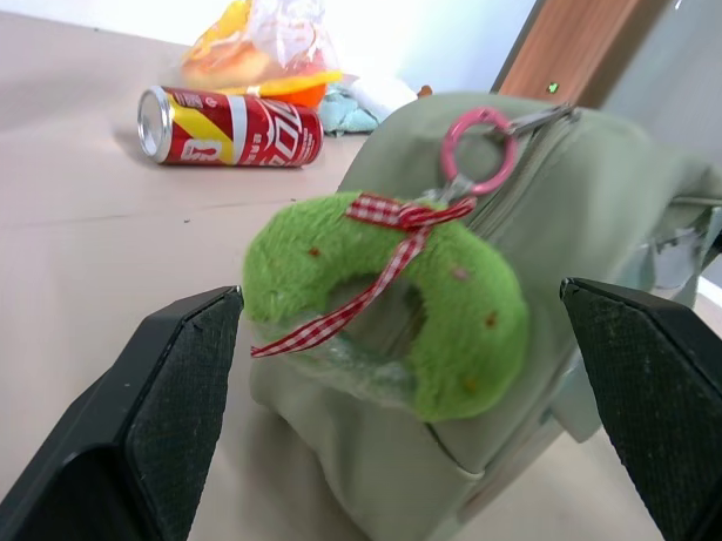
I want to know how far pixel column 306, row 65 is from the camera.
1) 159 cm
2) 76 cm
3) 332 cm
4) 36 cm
4)

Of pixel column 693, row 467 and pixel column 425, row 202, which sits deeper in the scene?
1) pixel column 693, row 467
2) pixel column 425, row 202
2)

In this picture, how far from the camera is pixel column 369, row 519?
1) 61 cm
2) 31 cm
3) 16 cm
3)

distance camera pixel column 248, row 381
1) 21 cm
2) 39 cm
1)

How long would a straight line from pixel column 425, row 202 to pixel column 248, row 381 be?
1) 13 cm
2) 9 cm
1)

